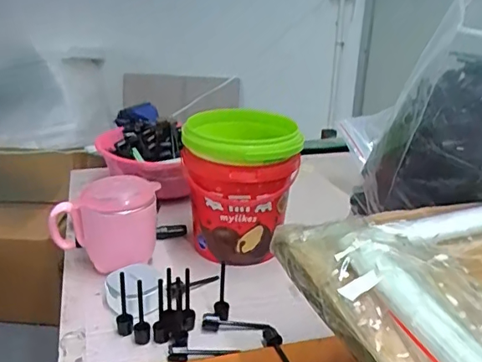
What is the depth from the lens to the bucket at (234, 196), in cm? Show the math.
Edges: (243, 108), (243, 265)
Actual size parallel to the image plane: about 18.2 cm
Apparent size = 265 - 108 = 157 px
Focal length: about 500 px
Depth = focal length * actual size / apparent size = 500 * 18.2 / 157 = 58.0 cm
